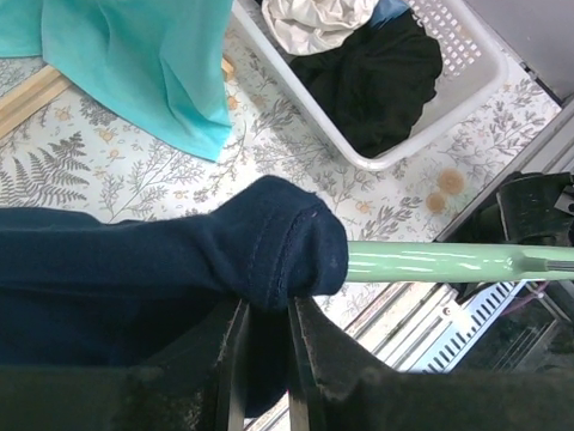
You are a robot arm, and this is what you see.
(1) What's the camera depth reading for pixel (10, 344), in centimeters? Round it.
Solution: about 15 centimeters
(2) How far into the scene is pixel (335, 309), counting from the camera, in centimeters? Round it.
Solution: about 58 centimeters
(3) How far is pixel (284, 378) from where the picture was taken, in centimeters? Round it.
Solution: about 13 centimeters
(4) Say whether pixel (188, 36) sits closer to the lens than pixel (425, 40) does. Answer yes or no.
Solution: yes
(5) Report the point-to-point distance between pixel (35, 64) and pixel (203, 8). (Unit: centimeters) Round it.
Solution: about 34 centimeters
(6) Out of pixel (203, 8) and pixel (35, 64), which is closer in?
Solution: pixel (203, 8)
